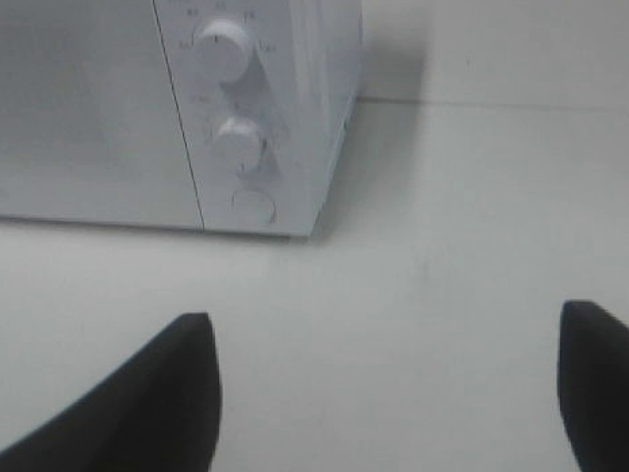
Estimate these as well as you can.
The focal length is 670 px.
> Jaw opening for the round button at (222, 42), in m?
Just about 0.037 m.
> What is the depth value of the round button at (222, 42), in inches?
About 17.3 in.
